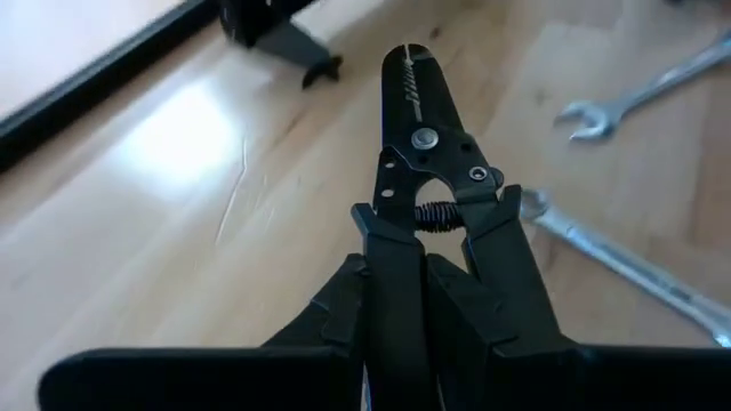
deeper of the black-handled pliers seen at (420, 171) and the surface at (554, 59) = the surface at (554, 59)
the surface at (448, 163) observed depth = 11.4 centimeters
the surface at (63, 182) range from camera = 23.3 centimeters
